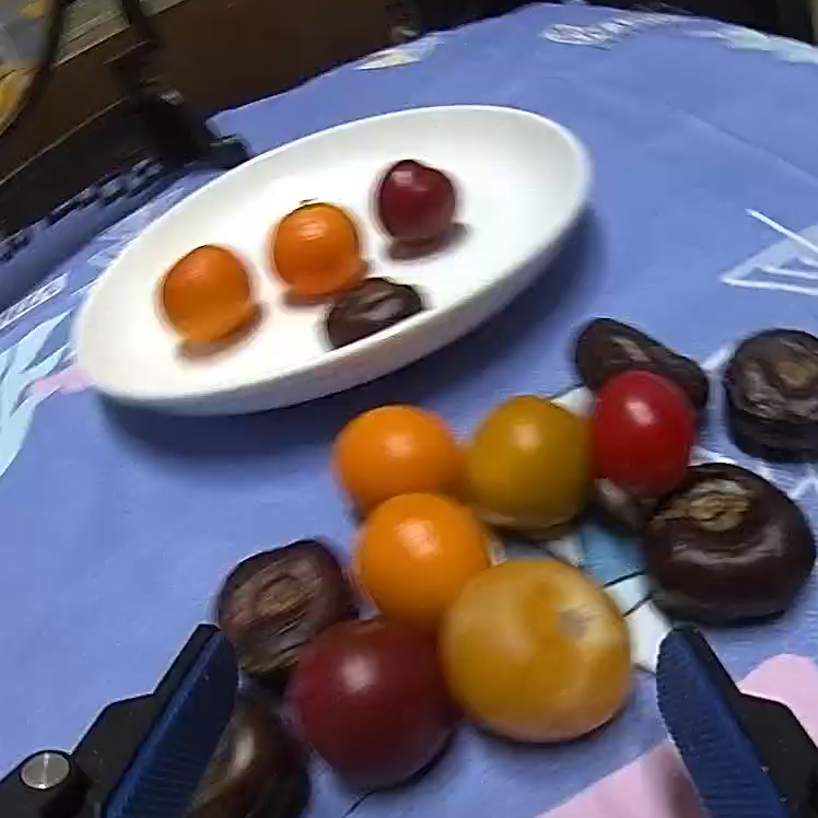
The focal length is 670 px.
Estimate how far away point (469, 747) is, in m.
0.151
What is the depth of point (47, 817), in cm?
6.1
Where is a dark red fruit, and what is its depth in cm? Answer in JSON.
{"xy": [366, 693], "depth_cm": 13.4}
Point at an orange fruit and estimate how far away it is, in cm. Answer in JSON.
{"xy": [390, 452], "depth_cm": 18.5}
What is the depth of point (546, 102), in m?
0.409
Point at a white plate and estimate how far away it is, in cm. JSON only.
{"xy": [518, 171], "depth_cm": 31.7}
